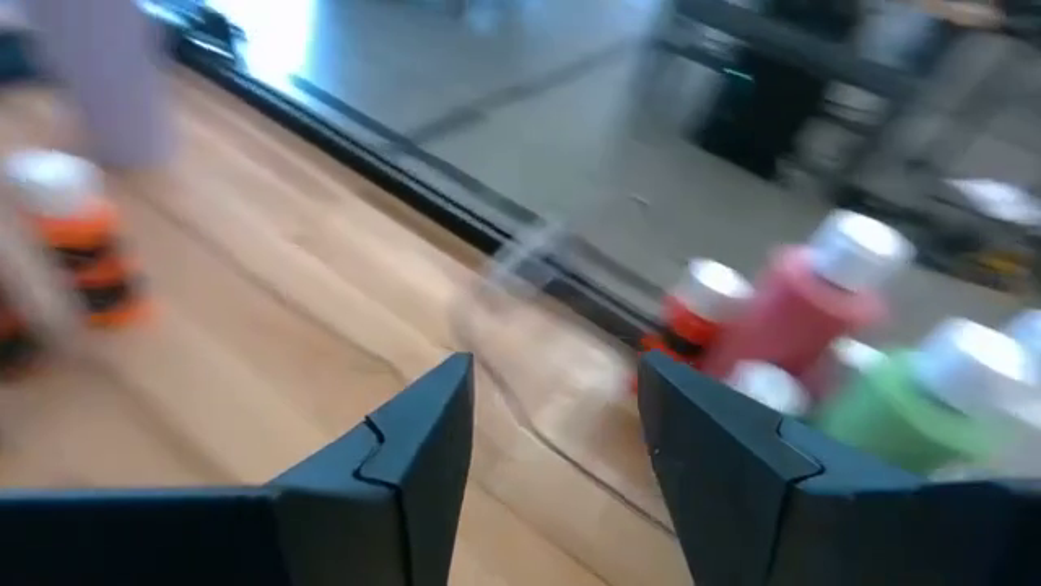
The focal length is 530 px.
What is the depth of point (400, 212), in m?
0.43
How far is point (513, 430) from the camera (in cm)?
31.5
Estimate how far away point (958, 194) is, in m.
2.53
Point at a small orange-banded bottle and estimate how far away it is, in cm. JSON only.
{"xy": [70, 212], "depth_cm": 25.4}
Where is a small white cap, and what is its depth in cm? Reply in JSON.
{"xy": [862, 251], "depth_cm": 21.8}
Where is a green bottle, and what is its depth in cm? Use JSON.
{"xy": [913, 414], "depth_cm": 19.6}
